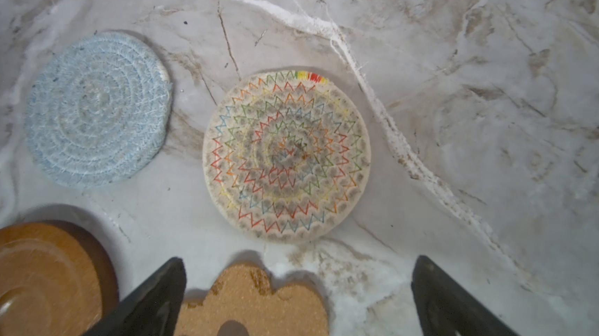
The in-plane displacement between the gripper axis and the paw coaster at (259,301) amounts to 2.1 centimetres to the left and 4.9 centimetres down.
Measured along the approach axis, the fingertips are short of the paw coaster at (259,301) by 1.7 centimetres.
